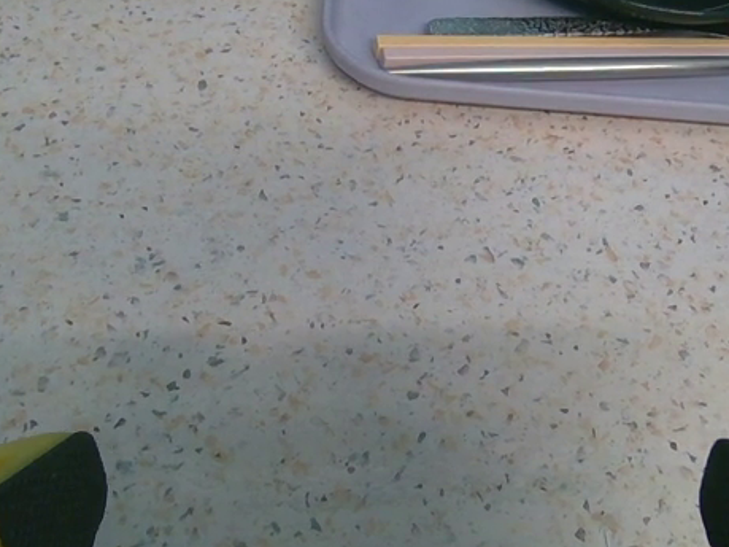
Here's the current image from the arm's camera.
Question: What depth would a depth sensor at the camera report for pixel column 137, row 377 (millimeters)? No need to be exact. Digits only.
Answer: 165

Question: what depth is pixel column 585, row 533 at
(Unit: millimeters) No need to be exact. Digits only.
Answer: 150

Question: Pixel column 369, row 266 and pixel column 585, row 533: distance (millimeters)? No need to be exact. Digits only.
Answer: 92

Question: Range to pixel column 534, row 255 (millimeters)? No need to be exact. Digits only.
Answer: 193

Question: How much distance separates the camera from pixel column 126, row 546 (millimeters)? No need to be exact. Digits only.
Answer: 144

